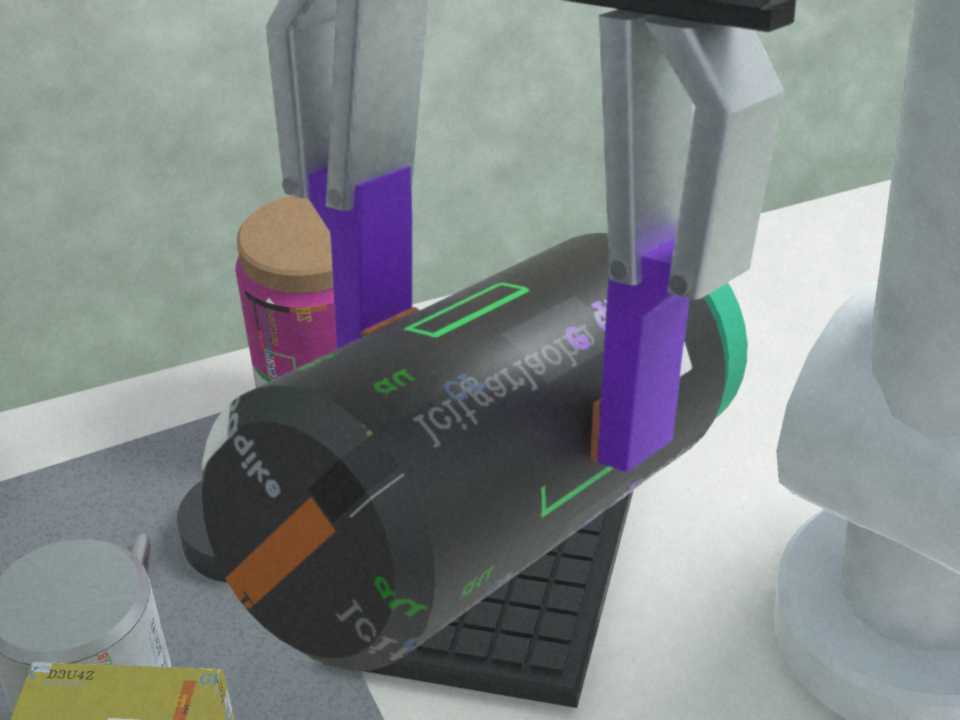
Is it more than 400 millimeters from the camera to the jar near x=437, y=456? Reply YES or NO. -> NO.
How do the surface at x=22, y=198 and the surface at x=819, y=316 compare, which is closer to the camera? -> The surface at x=819, y=316.
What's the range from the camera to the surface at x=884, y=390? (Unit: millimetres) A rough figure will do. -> 703 millimeters.
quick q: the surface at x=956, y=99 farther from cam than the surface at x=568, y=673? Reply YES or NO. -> NO.
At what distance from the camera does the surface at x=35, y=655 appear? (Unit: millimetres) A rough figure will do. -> 697 millimeters.
